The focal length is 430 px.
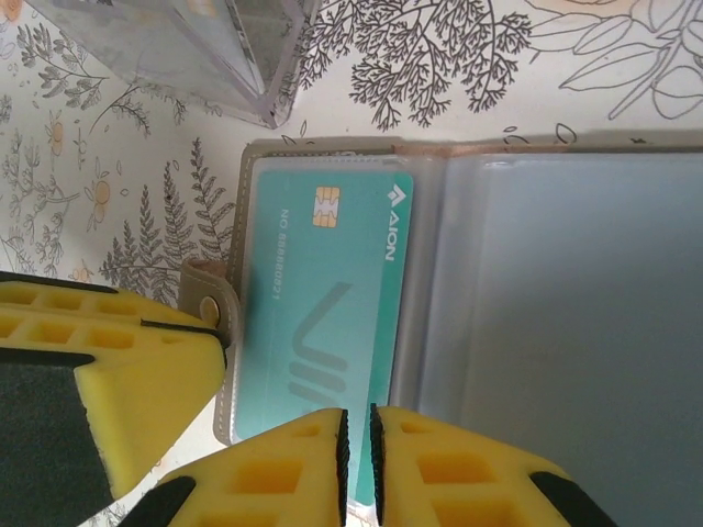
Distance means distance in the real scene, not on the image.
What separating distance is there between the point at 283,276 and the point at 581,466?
87mm

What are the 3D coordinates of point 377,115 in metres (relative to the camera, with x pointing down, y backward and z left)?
(-0.041, -0.119, -0.006)

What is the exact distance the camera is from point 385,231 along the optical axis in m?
0.108

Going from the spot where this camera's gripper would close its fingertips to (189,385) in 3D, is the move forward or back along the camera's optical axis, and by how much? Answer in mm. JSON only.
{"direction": "forward", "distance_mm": 17}

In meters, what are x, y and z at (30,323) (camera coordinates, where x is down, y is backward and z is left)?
(0.014, -0.098, 0.075)

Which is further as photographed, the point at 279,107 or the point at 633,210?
the point at 279,107

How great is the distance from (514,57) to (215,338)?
10.5 cm

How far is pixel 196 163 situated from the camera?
6.39 inches

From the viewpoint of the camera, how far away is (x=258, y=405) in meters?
0.134

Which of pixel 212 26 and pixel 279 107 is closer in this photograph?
pixel 212 26

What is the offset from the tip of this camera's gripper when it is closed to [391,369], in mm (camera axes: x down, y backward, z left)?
(-9, -15, -8)

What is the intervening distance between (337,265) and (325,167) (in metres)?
0.027

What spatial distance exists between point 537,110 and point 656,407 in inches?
2.59

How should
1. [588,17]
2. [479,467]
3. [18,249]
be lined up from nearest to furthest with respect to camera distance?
[479,467] < [588,17] < [18,249]

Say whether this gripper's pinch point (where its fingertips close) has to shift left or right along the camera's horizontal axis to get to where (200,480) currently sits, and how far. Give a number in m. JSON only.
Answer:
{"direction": "left", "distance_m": 0.024}

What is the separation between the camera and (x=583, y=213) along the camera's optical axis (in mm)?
89

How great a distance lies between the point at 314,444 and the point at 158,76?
0.463 feet

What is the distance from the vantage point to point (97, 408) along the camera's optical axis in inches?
3.52

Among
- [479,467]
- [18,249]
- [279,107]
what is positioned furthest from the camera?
[18,249]

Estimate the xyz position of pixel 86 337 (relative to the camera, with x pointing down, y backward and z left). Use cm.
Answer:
(1.8, -10.0, 6.3)

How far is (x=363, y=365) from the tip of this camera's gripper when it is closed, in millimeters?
21

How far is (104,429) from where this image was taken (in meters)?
0.091

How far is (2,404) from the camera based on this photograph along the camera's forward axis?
0.269 ft

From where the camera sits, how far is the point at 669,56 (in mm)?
83

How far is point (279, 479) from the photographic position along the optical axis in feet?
0.234

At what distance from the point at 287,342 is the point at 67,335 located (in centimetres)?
5.5

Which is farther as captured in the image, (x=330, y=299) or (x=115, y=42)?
(x=115, y=42)
